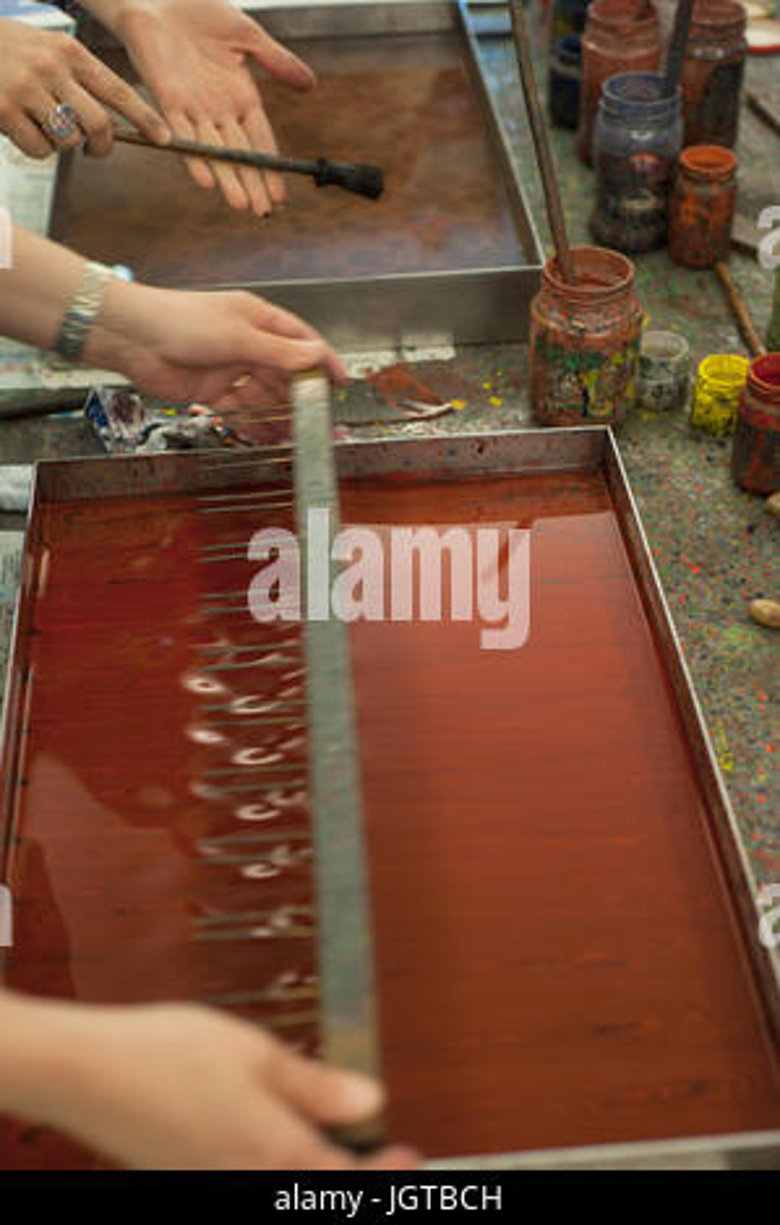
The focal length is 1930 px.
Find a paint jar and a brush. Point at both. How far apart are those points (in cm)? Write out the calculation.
Paint jar: at (585, 342), depth ≈ 113.8 cm
Brush: at (277, 162), depth ≈ 123.1 cm
Gap in the image plane ≈ 22.6 cm
Depth gap = 123.1 - 113.8 = 9.3 cm
Total distance = sqrt(gap in the image plane^2 + depth gap^2) = sqrt(22.6^2 + 9.3^2) = 24.4 cm
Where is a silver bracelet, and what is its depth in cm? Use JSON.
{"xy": [82, 311], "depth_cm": 104.6}
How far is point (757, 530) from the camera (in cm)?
113.2
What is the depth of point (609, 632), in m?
1.029
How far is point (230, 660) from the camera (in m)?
1.020
